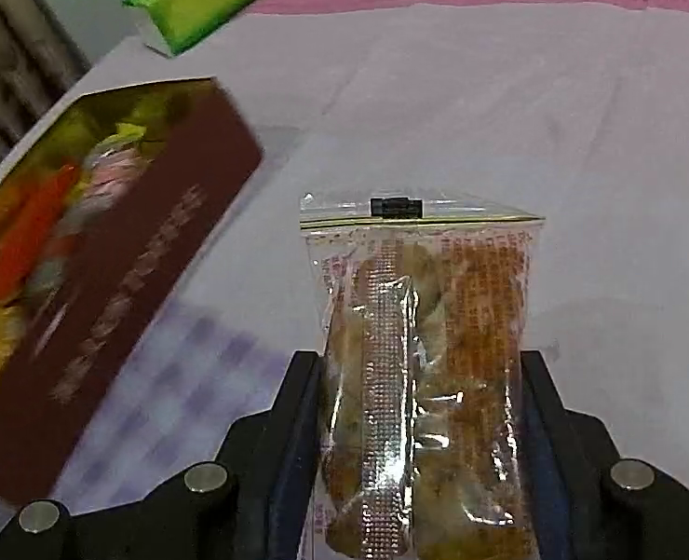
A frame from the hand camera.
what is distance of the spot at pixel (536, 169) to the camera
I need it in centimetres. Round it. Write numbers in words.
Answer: twenty-two centimetres
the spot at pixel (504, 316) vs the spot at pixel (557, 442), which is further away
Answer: the spot at pixel (504, 316)
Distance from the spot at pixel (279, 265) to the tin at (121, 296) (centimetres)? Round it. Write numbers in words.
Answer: seven centimetres
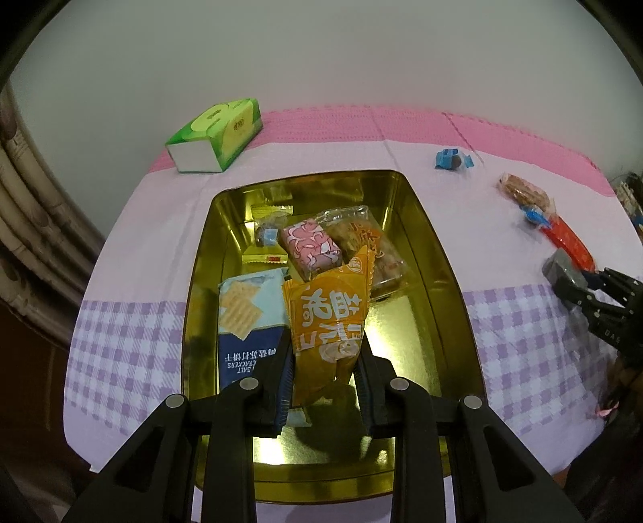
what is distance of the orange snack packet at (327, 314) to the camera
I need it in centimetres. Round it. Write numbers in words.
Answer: ten centimetres
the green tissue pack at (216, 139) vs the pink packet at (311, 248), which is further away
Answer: the green tissue pack
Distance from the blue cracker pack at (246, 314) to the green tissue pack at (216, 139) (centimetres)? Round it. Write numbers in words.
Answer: twenty-three centimetres
